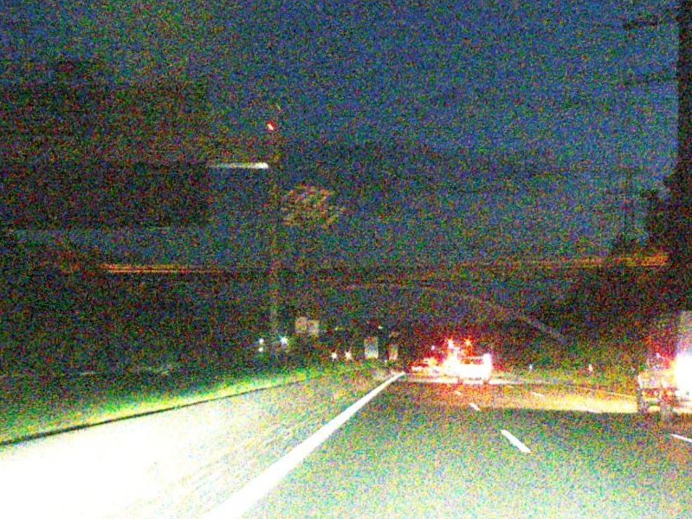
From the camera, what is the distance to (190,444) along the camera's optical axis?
61.6ft

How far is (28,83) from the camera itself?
4433 centimetres

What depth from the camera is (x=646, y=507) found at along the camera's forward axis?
14003 millimetres

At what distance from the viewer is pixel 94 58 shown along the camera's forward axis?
44526 millimetres

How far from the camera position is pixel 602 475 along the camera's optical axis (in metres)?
17.9

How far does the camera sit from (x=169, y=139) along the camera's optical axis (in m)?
42.5

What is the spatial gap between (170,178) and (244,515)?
1242 inches

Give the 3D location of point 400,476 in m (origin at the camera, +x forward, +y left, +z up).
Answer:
(17.40, -0.68, -2.59)

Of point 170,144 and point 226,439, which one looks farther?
point 170,144

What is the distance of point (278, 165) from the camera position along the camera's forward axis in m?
42.5

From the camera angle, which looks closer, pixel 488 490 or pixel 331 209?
pixel 488 490

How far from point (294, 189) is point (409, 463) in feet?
102

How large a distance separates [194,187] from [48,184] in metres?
4.49

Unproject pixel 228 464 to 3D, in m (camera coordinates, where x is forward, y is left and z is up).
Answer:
(18.92, 1.59, -2.64)

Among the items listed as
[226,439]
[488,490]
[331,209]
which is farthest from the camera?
[331,209]

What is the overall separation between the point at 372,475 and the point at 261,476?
1.46 m

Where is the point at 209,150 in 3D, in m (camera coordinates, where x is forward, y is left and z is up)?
(42.44, 4.06, 3.08)

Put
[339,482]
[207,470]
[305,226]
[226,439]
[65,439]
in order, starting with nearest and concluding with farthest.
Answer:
[65,439] < [339,482] < [207,470] < [226,439] < [305,226]

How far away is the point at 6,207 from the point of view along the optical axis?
44191 mm

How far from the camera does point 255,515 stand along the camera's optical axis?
1321cm

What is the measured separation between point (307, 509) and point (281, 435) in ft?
40.7

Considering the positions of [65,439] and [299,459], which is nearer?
[65,439]

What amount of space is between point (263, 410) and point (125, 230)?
17.3 m
